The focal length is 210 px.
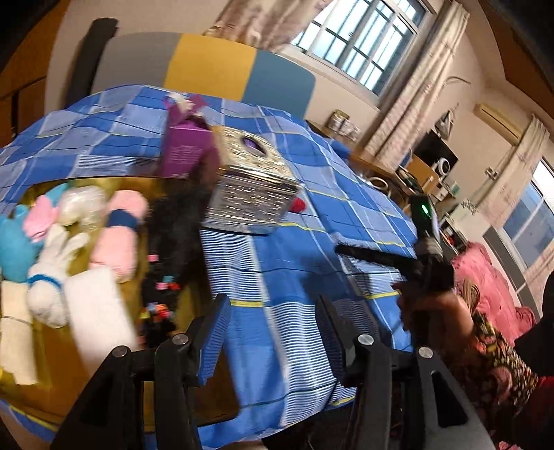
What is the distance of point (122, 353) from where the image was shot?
6.1 centimetres

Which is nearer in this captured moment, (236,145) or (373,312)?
(236,145)

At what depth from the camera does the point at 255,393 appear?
0.534 feet

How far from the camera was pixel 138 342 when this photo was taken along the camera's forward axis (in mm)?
133

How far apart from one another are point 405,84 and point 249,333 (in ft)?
6.849

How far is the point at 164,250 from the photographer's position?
176mm

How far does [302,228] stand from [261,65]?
0.920 m

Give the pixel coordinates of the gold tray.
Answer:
(69, 363)

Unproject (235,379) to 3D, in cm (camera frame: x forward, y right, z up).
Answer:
(16.6, -3.3, -12.6)

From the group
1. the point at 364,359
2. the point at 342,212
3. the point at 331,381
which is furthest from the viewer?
the point at 342,212

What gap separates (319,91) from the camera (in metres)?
1.196

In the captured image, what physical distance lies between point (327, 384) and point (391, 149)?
185.7cm

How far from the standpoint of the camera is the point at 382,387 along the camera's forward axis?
49 mm

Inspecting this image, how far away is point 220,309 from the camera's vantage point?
10.0cm

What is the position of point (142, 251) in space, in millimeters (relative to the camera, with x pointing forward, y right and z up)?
(224, -157, -11)

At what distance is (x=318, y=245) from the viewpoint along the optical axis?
36.3 centimetres

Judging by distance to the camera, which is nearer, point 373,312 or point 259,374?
point 259,374

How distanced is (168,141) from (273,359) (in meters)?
0.287
